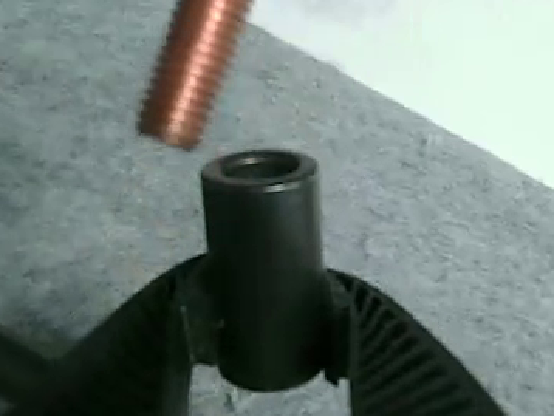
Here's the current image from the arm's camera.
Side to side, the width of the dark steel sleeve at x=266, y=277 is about 0.8in.
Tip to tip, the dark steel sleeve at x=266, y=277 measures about 1.5in.
